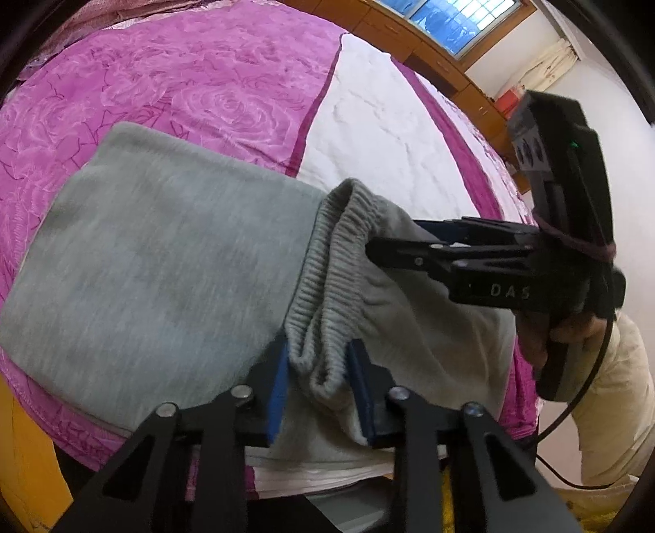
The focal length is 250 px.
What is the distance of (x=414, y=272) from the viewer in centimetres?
14.7

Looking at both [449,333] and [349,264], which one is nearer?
[349,264]

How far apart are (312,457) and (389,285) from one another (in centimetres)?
10.5

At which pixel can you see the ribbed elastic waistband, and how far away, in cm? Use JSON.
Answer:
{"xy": [323, 283], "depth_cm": 12.9}

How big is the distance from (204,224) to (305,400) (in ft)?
0.316

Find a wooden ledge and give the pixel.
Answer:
[430, 53]

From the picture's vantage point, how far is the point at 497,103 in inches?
66.29

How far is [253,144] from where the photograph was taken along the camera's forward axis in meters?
0.153

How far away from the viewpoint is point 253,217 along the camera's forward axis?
123 millimetres

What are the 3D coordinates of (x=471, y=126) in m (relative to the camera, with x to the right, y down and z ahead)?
(0.852, -0.842, 0.987)

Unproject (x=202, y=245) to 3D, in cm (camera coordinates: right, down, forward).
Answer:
(-5.2, -1.6, 10.5)

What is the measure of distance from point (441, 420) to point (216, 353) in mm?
88

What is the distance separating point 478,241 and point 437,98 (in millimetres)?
1117

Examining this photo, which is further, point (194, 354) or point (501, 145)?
point (501, 145)

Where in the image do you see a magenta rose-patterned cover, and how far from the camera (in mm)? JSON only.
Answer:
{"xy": [184, 93], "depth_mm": 140}

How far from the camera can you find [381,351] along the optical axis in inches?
5.24

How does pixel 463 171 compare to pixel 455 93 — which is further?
pixel 455 93

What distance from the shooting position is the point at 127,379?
7.3 cm

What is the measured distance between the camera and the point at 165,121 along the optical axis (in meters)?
0.122

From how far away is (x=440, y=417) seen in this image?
6.5 centimetres
